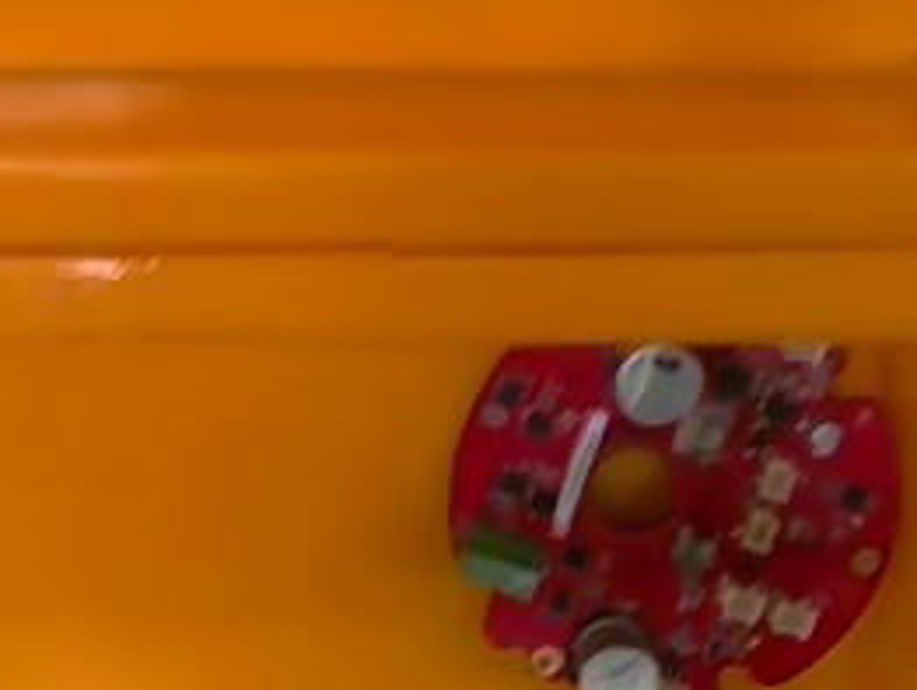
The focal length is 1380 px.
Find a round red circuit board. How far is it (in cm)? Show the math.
Position in the image: (754, 509)
Edge pixels: (453, 532), (894, 532)
Size in pixels = 894 - 453 = 441 px
Physical size ≈ 9.0 cm
Distance from the camera = focal length × physical size / size in pixels = 1380 × 9.0 / 441 = 28.2 cm
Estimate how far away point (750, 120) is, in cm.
23.9
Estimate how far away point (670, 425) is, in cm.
28.3
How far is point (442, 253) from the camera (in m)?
0.22
